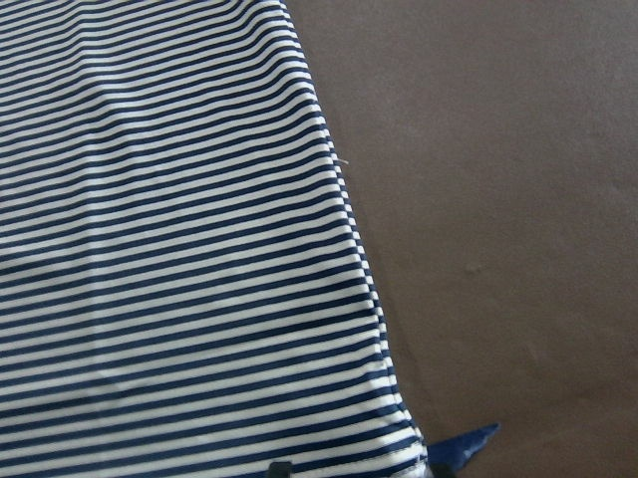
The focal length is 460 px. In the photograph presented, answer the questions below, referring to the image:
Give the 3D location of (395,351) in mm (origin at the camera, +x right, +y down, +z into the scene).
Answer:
(29, 43, 176)

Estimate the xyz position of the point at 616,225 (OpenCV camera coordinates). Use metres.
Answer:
(0.114, -0.005, 0.177)

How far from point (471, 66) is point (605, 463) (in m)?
0.165

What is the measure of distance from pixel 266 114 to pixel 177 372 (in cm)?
11.9

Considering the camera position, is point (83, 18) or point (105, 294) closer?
point (105, 294)

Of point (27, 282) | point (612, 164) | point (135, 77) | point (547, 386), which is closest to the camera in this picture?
point (547, 386)

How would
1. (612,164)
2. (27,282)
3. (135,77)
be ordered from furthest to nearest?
(135,77) > (27,282) > (612,164)

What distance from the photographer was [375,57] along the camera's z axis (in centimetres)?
21.7

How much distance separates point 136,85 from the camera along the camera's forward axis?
0.759 feet

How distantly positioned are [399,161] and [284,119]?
56 mm

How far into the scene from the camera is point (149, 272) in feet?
0.650

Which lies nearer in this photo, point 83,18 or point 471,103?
point 471,103

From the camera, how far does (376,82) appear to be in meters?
0.213

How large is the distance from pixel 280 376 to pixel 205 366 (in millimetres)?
31

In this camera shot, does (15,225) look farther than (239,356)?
Yes

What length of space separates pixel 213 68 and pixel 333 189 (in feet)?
0.305

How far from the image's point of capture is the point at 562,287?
0.568 feet

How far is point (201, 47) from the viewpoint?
232mm

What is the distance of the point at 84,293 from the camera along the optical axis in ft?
0.655

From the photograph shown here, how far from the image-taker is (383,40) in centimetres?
21.9

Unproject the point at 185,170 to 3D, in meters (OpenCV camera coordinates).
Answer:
(-0.062, -0.031, 0.211)

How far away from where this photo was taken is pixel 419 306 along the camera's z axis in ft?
0.588

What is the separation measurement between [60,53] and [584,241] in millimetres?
271
